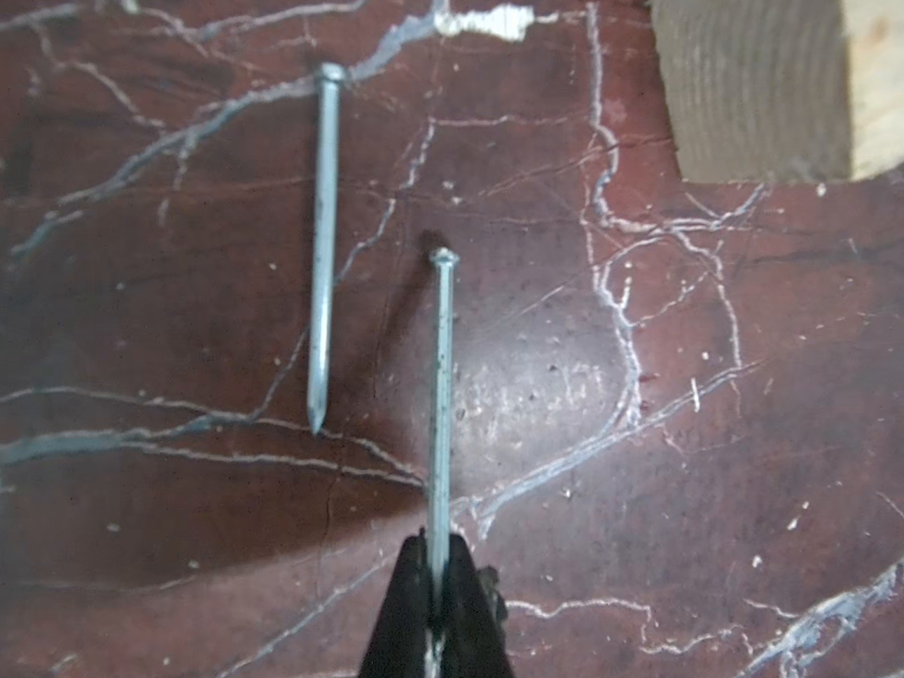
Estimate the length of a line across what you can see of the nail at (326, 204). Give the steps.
Real span ≈ 7.0 cm
Opposite edges: (320, 428), (331, 63)
Span in the image = √((331 - 320)² + (428 - 63)²) = 365 px
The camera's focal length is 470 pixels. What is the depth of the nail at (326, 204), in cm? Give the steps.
Depth = focal length · real span / span in the image = 470 · 7.0 / 365 = 9.0 cm
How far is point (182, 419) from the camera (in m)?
0.097
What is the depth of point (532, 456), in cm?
11.7
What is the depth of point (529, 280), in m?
0.108
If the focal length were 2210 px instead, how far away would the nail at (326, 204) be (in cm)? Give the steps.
Depth = focal length · real span / span in the image = 2210 · 7.0 / 365 = 42.4 cm
